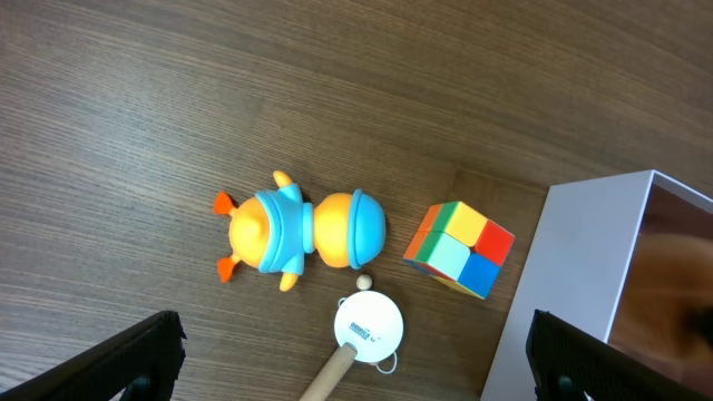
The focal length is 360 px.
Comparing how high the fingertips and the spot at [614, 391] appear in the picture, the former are higher.
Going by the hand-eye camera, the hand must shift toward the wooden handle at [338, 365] down.
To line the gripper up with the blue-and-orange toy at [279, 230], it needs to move 4.7 centimetres to the left.
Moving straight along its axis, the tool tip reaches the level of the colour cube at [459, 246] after 13.4 centimetres.
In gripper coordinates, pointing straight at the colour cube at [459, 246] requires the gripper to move down.
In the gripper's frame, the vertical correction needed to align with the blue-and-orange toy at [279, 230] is 4.1 centimetres down.
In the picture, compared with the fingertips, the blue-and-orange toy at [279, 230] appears higher.
